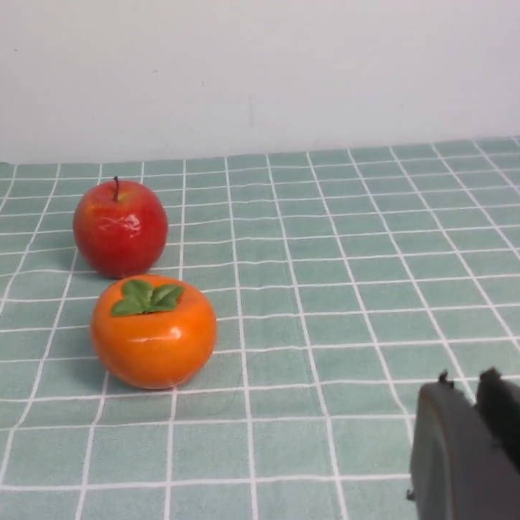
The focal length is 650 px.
Operator: If you stood beside the camera facing the same way as the lens, which side is the orange persimmon on, left or right?
Robot: left
Operator: With y growing downward, would a filter keeping objects whose y is greater than the y of the red apple keep the orange persimmon?
Robot: yes
